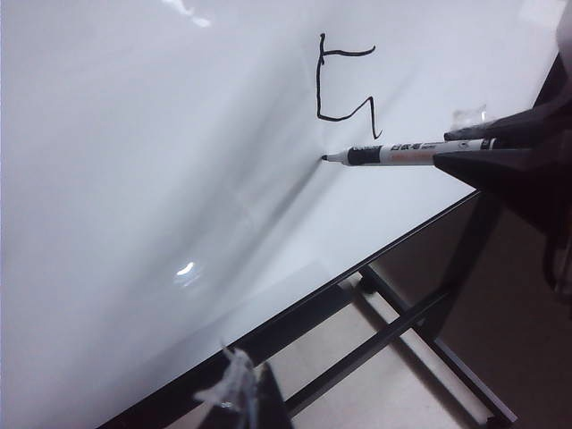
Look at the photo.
Input: To get my fingers lined up with the marker pen at (403,154), which way and how far do I move sideways? In centimeters, please. A rough figure will do.
Output: 8cm right
Input: What's the forward offset of the marker pen at (403,154) from the fingertips along the tool axis? In centimeters, please. A rough figure will do.
Output: 20cm
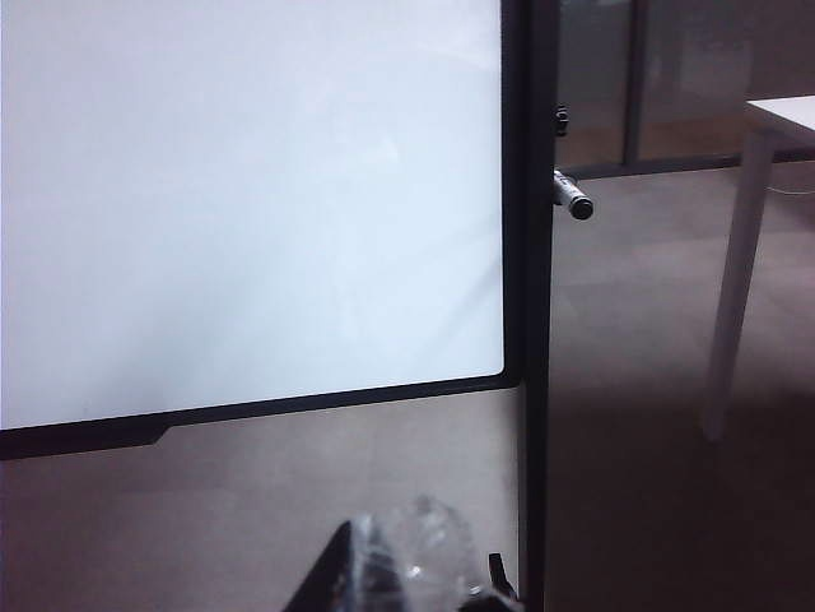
Input: To get my fingers lined up with the black post at (529,255), which way and how far do I move sideways? In centimeters, please. A rough figure will do.
Output: 9cm right
Input: What's the forward offset of the black post at (529,255) from the fingertips along the tool axis? In centimeters, please. A rough figure will do.
Output: 36cm
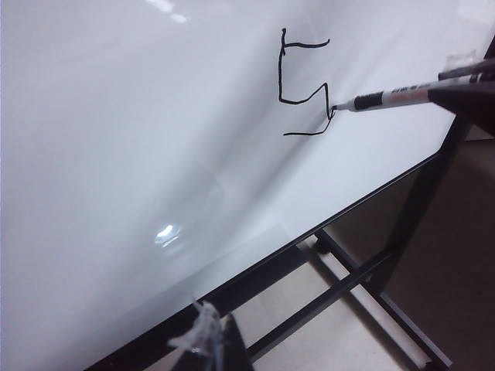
Input: To get my fingers lined up with the marker pen at (394,97), which way and how far do I move sideways? In centimeters, please. A rough figure will do.
Output: 12cm right
Input: What's the forward offset of the marker pen at (394,97) from the fingertips along the tool axis? In centimeters, please. A rough figure will do.
Output: 22cm
